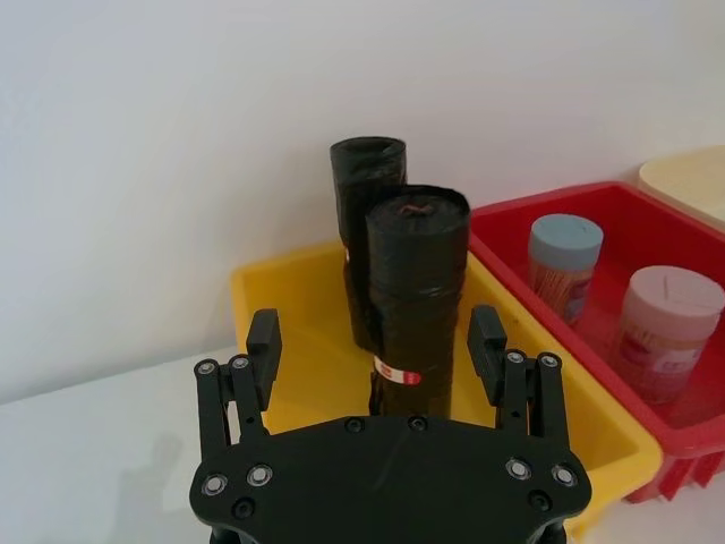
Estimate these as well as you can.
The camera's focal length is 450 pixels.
Depth-wise, the garbage bag @ (418,283) or the spot at (513,288): which comes first?
A. the garbage bag @ (418,283) B. the spot at (513,288)
A
Now determine: the spot at (337,486) or the spot at (261,338), which is farther from the camera?
A. the spot at (261,338) B. the spot at (337,486)
A
Please tell me the depth of the spot at (172,32) as seen from the camera.
A. 54.5 cm B. 25.0 cm
B
Tell me how far into the scene the spot at (440,76) sits, measured from the camera.
A. 32.3 cm B. 76.0 cm C. 49.5 cm
A
distance the spot at (172,32) and the garbage bag @ (418,283)
A. 4.4 cm B. 20.0 cm C. 42.8 cm D. 9.3 cm
B
